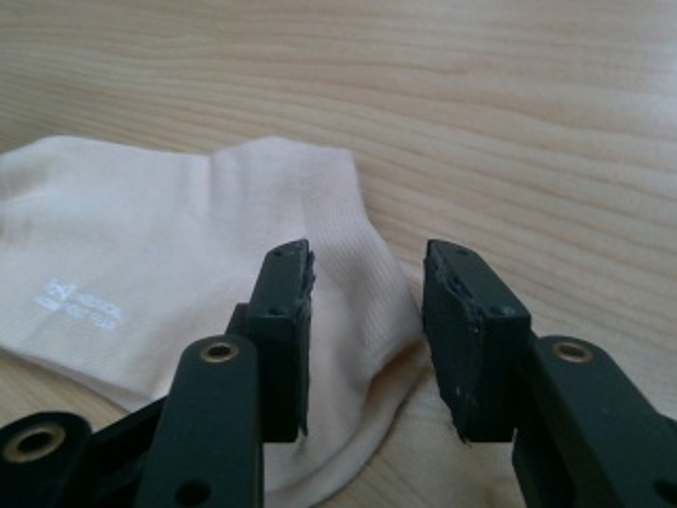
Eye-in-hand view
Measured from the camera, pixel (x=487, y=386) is 0.07 metres away.
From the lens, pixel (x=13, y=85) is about 0.26 metres away.
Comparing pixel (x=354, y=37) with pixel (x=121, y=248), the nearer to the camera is pixel (x=121, y=248).
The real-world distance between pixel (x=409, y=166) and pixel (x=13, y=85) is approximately 0.25 metres.
